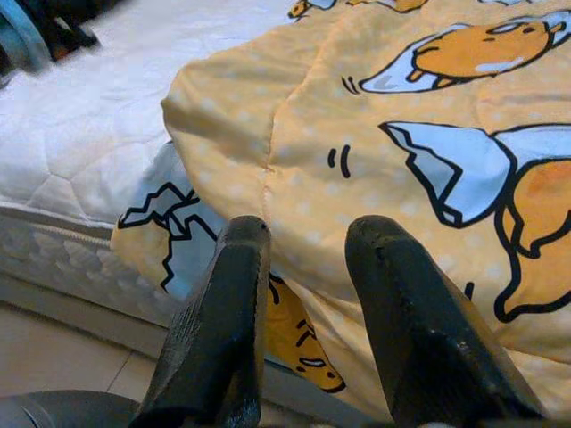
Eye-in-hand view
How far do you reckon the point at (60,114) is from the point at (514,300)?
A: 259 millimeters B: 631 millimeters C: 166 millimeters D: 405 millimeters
B

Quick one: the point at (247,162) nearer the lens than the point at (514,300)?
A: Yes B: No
B

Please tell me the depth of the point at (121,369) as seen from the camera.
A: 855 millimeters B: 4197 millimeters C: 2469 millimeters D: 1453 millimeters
A

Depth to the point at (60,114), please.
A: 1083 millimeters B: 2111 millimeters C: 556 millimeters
C

